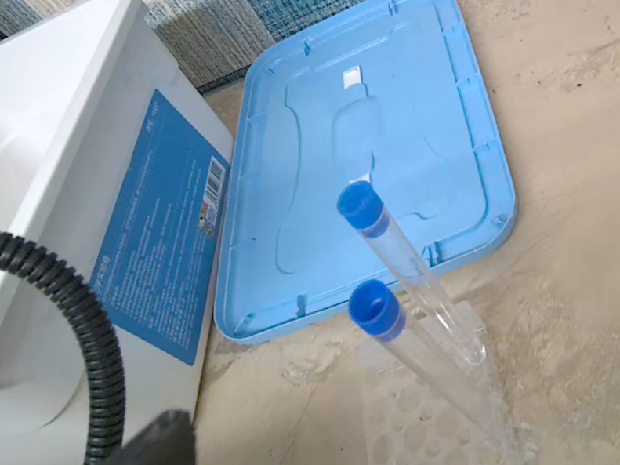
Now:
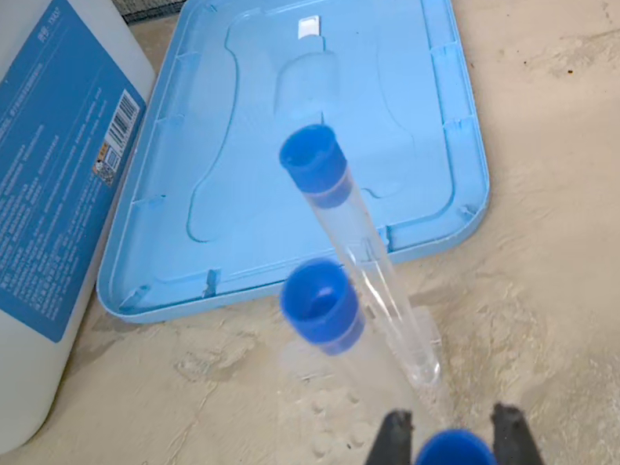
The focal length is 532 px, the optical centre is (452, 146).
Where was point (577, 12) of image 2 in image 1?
[581, 28]
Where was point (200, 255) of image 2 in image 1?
[289, 284]
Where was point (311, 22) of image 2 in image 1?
[353, 72]
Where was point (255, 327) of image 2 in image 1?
[340, 337]
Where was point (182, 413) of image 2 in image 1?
[292, 410]
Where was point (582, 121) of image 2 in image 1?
[592, 129]
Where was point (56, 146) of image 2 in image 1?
[170, 212]
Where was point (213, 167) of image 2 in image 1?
[289, 210]
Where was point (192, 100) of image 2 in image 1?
[265, 155]
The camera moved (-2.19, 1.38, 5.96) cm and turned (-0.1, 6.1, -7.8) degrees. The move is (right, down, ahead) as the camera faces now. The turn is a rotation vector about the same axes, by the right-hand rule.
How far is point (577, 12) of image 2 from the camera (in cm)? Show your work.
Match in image 1: (581, 28)
Lens distortion: small, but non-square pixels can throw off triangulation
Depth ≈ 41.7 cm
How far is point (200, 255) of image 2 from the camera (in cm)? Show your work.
Match in image 1: (289, 284)
Lens distortion: small, but non-square pixels can throw off triangulation
Depth ≈ 33.1 cm
